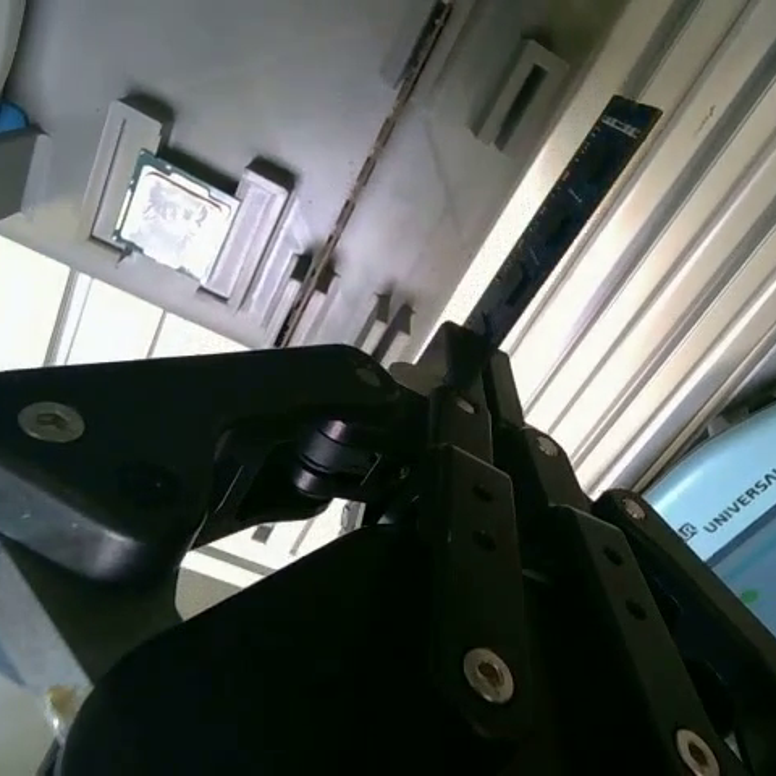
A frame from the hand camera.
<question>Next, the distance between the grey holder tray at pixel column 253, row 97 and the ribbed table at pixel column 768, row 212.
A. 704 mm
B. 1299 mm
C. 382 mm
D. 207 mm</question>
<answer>D.</answer>
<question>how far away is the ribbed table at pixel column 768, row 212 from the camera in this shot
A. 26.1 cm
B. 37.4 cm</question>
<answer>A.</answer>
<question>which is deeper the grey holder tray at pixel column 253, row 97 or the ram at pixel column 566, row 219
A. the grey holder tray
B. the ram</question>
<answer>A.</answer>
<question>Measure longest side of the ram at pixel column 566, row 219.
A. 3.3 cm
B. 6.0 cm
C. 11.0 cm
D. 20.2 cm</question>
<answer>B.</answer>
